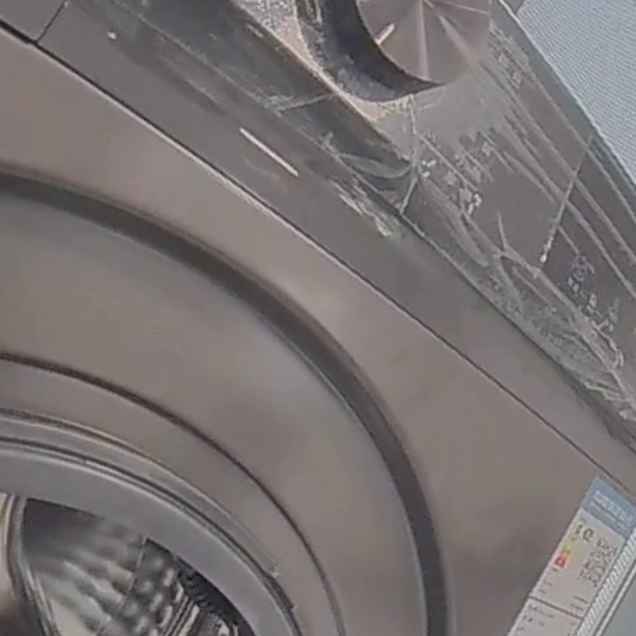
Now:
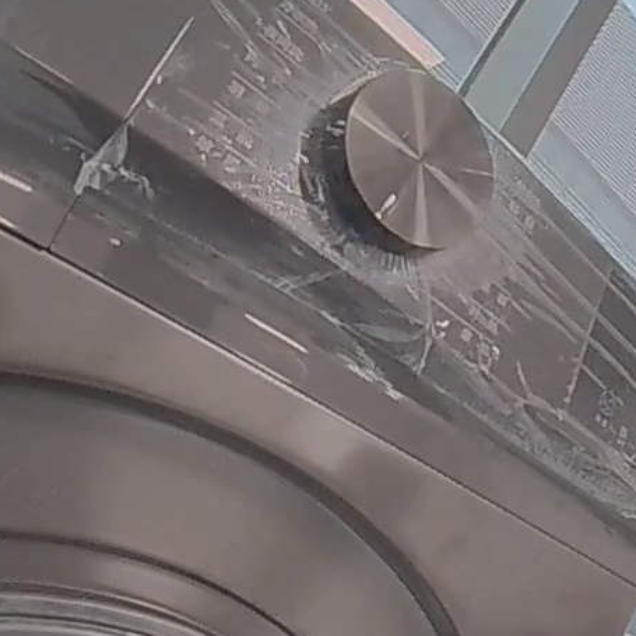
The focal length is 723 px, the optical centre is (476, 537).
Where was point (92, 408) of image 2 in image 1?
[68, 217]
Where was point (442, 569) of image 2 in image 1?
[409, 420]
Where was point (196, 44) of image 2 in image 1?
out of view
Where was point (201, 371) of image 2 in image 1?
[185, 185]
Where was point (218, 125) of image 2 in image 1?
out of view
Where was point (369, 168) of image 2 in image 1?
out of view
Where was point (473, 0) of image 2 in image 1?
out of view
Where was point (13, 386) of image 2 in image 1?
out of view
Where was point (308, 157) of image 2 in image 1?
out of view
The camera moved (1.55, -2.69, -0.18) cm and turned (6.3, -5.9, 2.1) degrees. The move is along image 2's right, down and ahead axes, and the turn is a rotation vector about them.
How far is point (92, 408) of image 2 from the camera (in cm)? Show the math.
Same point in image 1: (68, 217)
Lens distortion: too large to triangulate
Depth by eye ~ 19.6 cm
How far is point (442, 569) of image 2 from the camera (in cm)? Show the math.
Same point in image 1: (409, 420)
Lens distortion: small
Corrected for the turn = (409, 420) rotated by (-6.3, 5.9, -2.1) degrees = (481, 502)
Parallax in y = 502 - 569 = -67 px
Pixels from centre = 502 - 537 = -35 px
Depth = (focal length * move down - pixels from centre * move ahead) / parallax = (723 * (-2.69) - (-35) * (-0.18)) / (-67) = (-1944.87 - 6.3) / (-67) = -1951.17 / (-67) = 29.1 cm
